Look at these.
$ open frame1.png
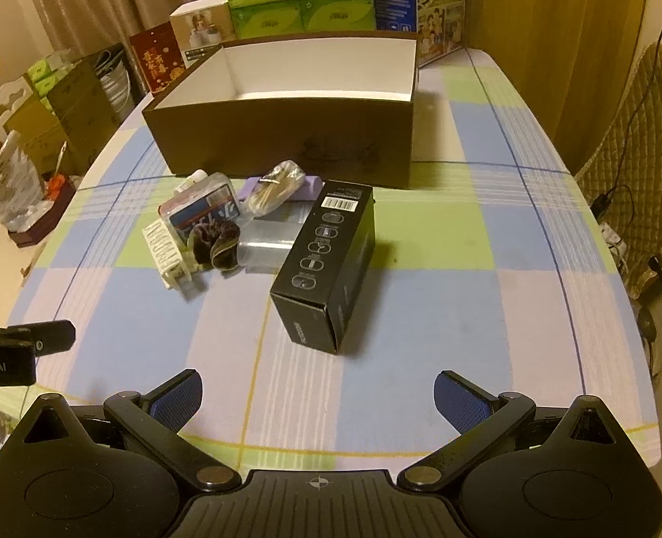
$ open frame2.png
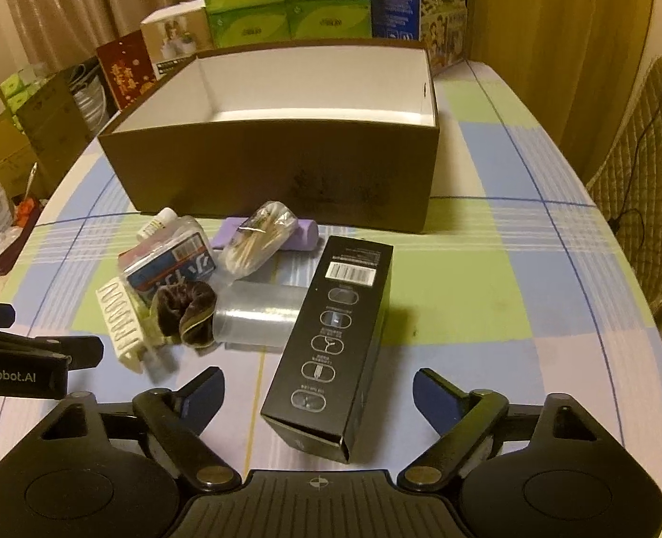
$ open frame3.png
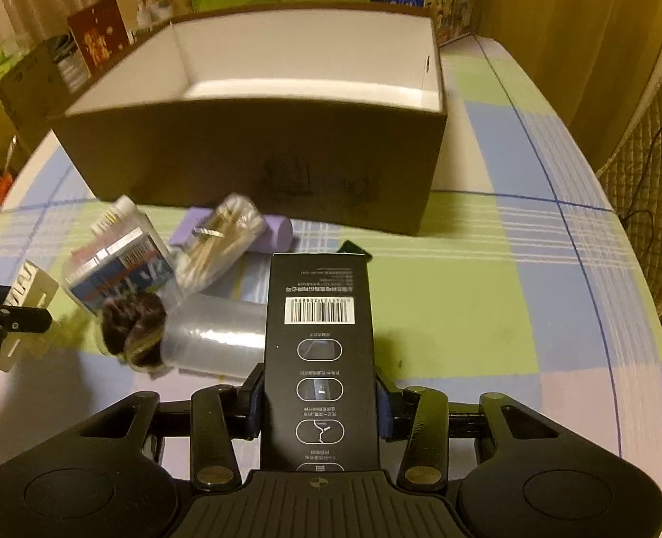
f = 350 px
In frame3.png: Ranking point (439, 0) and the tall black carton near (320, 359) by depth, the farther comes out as point (439, 0).
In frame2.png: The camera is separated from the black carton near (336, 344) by 18.5 cm.
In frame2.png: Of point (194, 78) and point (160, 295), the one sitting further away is point (194, 78).
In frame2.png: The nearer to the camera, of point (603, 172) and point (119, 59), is point (119, 59).
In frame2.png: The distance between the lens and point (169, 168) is 32.5 cm.
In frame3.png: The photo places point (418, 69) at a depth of 37.8 cm.
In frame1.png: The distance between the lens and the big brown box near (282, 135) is 38.5 cm.
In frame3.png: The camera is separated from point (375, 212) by 27.1 cm.
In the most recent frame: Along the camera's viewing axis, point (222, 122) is 22.0 cm out.
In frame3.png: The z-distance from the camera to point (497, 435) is 6.6 cm.
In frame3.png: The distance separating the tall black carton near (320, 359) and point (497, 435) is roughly 6.8 cm.
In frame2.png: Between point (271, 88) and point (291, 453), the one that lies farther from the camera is point (271, 88).
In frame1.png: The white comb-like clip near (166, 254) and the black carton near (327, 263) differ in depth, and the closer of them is the black carton.
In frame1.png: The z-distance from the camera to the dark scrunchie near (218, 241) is 34.4 cm.
